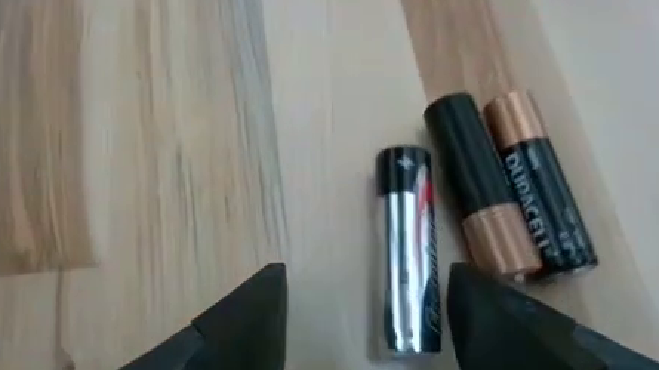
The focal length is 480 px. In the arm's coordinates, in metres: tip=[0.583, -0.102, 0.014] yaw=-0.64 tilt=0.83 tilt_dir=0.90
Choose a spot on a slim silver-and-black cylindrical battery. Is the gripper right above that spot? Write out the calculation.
Slim silver-and-black cylindrical battery: at (409, 249)
Where the gripper would land: (363, 291)
Error right in the image ≈ 0.009 m
Error up in the image ≈ 0.007 m
Image right, in the arm's axes = (cos(yaw), sin(yaw)) = (cos(-0.64), sin(-0.64)) = (0.802, -0.597)
Image up, in the arm's axes = (-sin(yaw), cos(yaw)) = (0.597, 0.802)
Move = error right × image right + error up × image up = 0.009 × (0.802, -0.597) + 0.007 × (0.597, 0.802) = (0.011, 0.000) m
Target = tip + move = (0.583, -0.102) + (0.011, 0.000) = (0.594, -0.102) m
Length of the move = √(0.011² + 0.000²) = 0.011 m
Lined up (within 0.02 m)? 0.011 < 0.02, so yes
